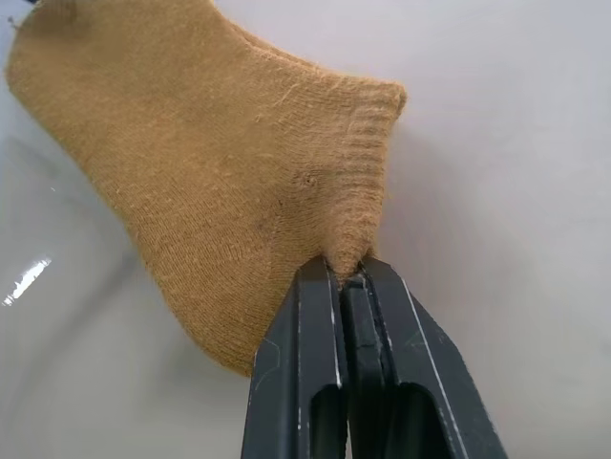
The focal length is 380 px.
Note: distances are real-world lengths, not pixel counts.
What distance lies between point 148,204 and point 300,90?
56 millimetres

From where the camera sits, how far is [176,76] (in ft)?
0.42

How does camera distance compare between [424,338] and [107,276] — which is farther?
[107,276]

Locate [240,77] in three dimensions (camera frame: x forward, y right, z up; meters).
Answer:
(0.120, -0.019, 0.048)

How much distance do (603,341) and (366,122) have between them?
8.8 centimetres

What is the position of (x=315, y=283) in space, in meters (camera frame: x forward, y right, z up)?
(0.075, 0.003, -0.011)

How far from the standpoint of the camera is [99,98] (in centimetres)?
13.1

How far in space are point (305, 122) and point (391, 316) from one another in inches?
2.46

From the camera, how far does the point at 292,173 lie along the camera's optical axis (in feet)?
0.34

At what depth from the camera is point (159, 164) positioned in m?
0.12

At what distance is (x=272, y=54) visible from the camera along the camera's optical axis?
0.12 m

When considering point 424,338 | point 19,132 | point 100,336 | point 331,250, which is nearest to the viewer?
point 424,338

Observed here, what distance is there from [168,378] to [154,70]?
0.10 meters

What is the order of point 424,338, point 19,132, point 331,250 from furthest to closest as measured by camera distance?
point 19,132
point 331,250
point 424,338

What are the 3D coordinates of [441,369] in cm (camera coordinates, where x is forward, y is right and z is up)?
(5.9, 2.2, -2.2)

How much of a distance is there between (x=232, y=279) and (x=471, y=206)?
2.92 inches

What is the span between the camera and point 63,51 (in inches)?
5.38

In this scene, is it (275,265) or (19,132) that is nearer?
(275,265)

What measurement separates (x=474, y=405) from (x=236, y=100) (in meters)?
0.10

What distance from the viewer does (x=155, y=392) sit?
10.4cm

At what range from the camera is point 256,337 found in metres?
0.09

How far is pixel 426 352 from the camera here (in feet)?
0.20
